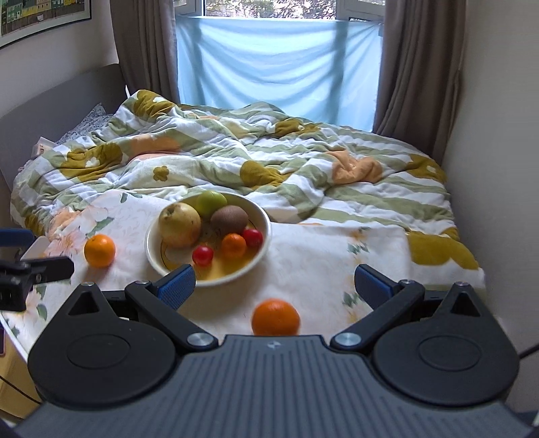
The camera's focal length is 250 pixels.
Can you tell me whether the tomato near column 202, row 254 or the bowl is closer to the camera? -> the tomato
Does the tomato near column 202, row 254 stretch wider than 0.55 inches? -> yes
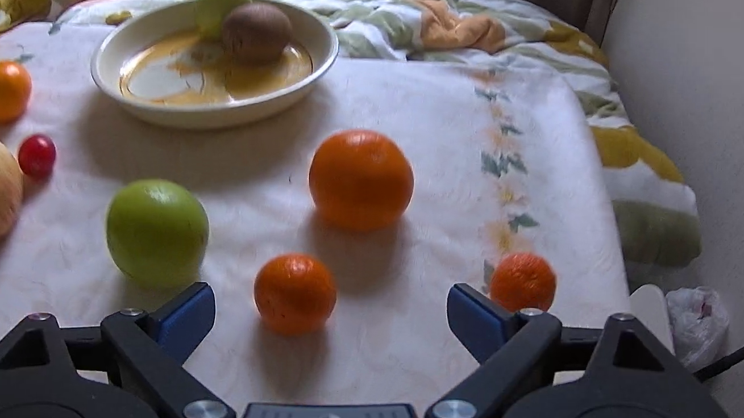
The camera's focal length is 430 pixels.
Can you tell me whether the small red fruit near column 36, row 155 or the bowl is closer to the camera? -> the small red fruit
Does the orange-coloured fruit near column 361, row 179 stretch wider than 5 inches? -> no
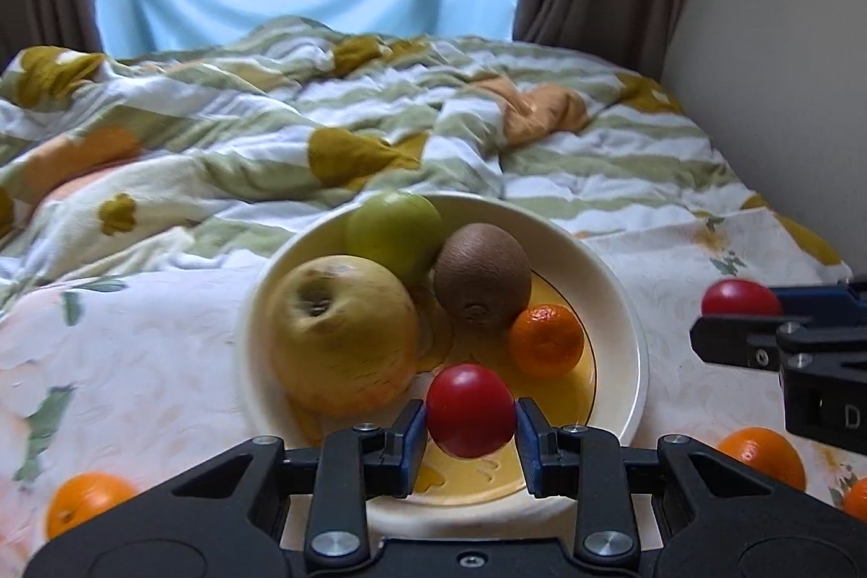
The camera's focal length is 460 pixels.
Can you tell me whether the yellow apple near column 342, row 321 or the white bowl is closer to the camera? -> the yellow apple
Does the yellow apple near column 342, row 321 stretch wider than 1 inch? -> yes
